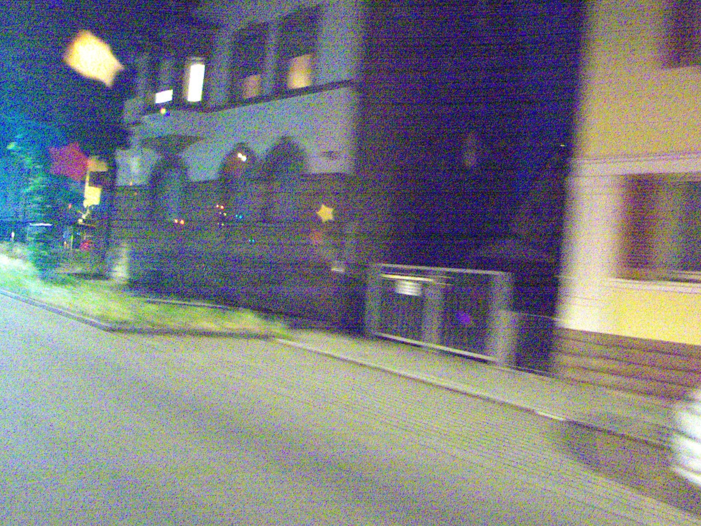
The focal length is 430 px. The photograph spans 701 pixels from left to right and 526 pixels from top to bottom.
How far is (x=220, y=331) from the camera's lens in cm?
783

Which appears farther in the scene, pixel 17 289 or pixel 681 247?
pixel 17 289

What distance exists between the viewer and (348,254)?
9.89 meters

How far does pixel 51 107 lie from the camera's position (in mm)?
9553

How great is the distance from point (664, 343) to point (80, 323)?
31.0 ft

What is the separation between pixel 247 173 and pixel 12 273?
6914 millimetres

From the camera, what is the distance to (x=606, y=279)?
6548 millimetres

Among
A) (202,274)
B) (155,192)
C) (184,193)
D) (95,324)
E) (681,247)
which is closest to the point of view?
(681,247)

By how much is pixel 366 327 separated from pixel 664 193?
6344 millimetres

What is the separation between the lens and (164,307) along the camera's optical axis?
8734 millimetres

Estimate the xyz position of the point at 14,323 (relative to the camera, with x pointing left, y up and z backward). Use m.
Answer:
(5.28, -0.93, -7.11)

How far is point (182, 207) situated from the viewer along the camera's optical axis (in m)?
12.7

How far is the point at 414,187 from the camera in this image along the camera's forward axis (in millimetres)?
12634

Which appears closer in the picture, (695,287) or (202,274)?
(695,287)

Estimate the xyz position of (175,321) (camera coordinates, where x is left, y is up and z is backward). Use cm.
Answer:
(316, -102, -801)

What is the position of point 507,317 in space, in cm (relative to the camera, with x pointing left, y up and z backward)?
(-272, -90, -734)

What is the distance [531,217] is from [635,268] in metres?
27.2

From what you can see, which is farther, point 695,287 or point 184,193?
point 184,193

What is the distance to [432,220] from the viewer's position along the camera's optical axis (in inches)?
532

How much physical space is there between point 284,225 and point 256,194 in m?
1.29

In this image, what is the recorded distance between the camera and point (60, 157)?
1132 cm

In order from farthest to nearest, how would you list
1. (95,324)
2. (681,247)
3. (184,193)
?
1. (184,193)
2. (95,324)
3. (681,247)

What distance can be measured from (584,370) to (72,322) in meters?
8.60
